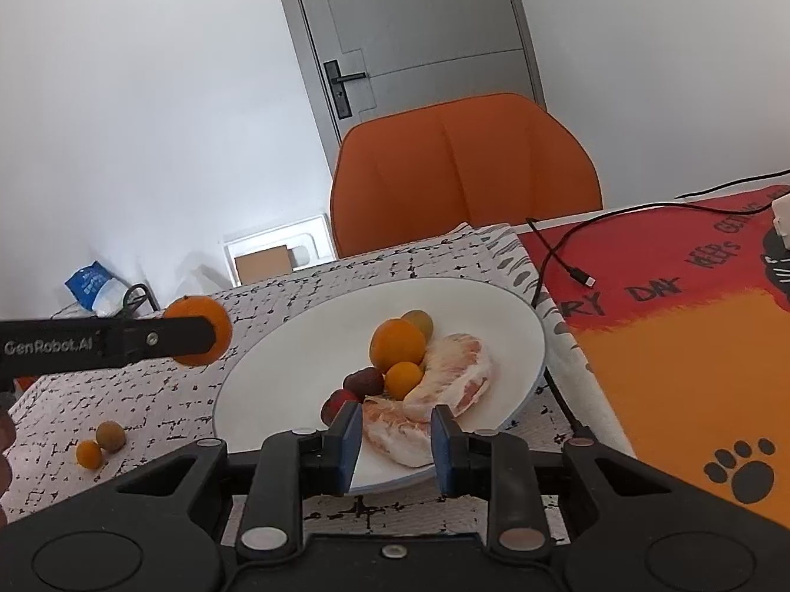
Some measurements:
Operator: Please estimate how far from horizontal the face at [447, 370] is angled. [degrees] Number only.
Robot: 11
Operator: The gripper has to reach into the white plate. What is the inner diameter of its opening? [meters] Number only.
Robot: 0.19
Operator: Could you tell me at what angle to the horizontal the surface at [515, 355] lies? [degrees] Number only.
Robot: 38
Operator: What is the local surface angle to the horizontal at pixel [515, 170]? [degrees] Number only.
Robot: 70
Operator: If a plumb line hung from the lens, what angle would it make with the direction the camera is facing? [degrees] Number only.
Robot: 65
